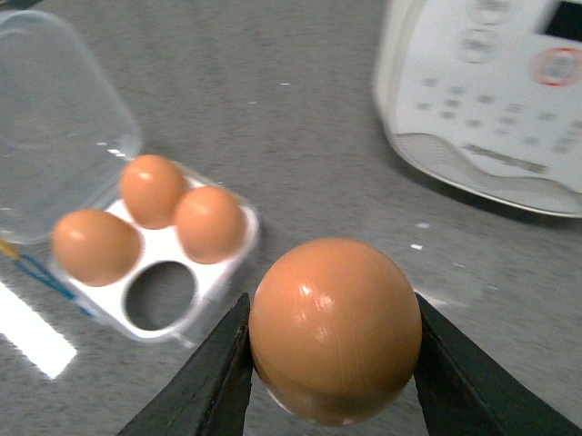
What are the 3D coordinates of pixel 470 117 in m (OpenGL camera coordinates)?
(0.098, 0.057, -0.196)

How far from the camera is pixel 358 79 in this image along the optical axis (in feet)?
1.095

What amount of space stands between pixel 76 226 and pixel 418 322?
0.589 feet

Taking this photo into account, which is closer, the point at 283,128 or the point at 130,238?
the point at 130,238

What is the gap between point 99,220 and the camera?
0.642ft

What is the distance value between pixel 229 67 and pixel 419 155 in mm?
223

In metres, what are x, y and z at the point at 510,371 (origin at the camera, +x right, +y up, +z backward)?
(0.114, -0.078, -0.186)

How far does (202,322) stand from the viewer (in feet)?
0.634

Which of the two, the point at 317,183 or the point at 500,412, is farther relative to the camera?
the point at 317,183

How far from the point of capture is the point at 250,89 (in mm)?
340

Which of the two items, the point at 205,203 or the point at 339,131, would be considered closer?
the point at 205,203

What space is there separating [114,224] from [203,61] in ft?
0.796

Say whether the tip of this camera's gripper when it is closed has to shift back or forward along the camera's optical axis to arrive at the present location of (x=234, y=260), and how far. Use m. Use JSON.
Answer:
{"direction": "forward", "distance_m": 0.100}

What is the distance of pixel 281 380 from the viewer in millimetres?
78

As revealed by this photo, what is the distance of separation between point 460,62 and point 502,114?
0.118 feet

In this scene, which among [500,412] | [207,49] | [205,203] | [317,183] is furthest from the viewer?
[207,49]

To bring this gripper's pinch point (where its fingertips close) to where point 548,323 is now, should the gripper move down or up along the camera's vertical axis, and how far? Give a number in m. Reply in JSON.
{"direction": "down", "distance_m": 0.033}

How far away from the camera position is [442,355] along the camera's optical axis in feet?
0.251

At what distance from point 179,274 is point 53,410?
98mm

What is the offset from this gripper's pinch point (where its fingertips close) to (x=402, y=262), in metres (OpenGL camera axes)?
(0.062, -0.003, -0.126)

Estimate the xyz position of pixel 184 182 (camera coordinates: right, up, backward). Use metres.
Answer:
(-0.063, 0.024, -0.214)

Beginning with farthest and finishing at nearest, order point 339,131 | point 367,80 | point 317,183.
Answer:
1. point 367,80
2. point 339,131
3. point 317,183

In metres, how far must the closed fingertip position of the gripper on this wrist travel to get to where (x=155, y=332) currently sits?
0.116

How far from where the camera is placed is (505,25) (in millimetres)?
155

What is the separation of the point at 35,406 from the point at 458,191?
0.291 meters

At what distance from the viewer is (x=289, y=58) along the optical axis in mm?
363

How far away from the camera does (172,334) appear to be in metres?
0.180
